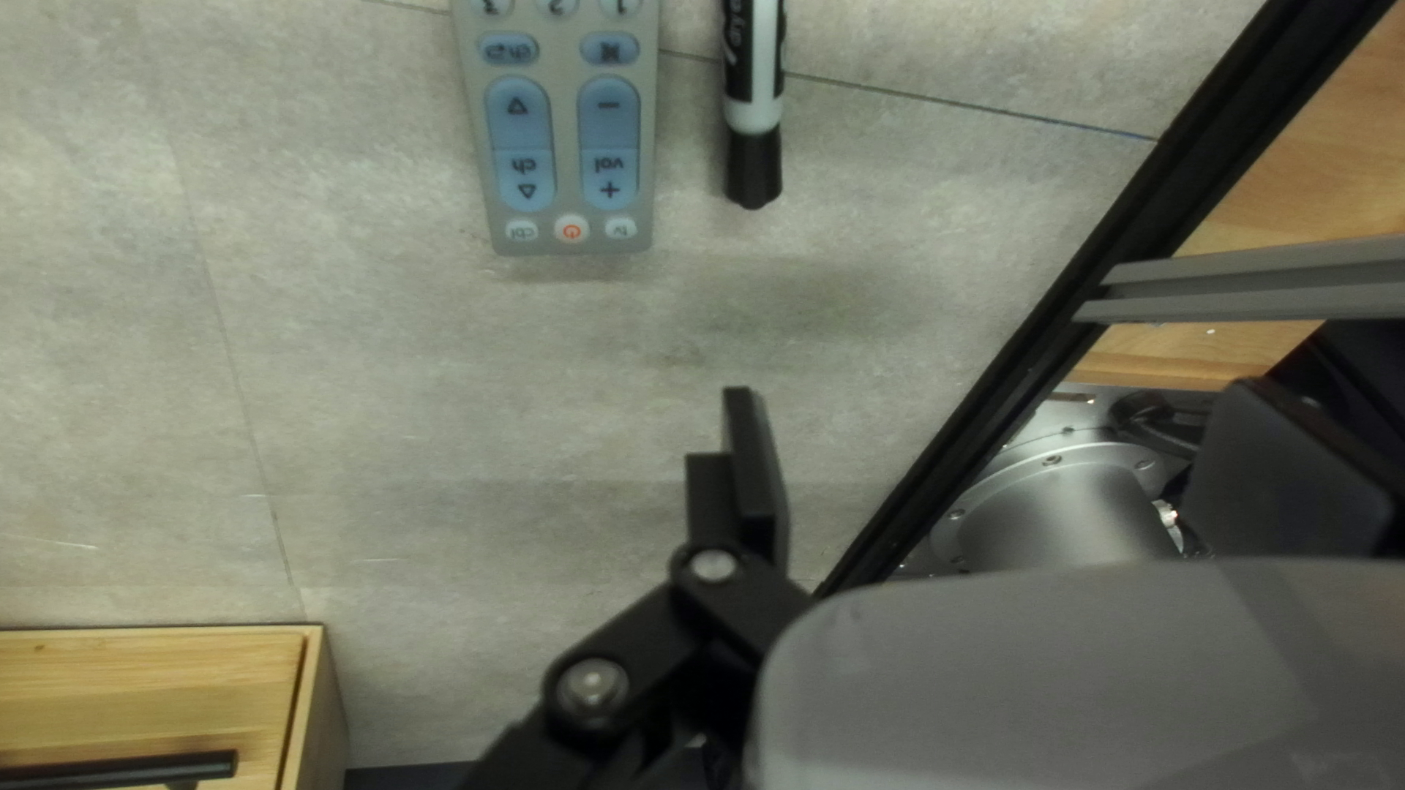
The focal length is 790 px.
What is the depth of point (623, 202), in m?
0.223
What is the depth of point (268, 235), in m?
0.240
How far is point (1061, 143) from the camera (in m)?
0.250
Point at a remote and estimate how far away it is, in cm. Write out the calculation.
Pixel: (558, 55)
Edge pixels: (473, 127), (653, 127)
Apparent size = 653 - 473 = 180 px
True size ≈ 4.6 cm
Distance = focal length * true size / apparent size = 790 * 4.6 / 180 = 20.2 cm
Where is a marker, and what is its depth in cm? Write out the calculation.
Pixel: (743, 91)
Edge pixels: (723, 104), (780, 103)
Apparent size = sqrt((780 - 723)^2 + (104 - 103)^2) = 57 px
True size ≈ 1.5 cm
Distance = focal length * true size / apparent size = 790 * 1.5 / 57 = 20.8 cm
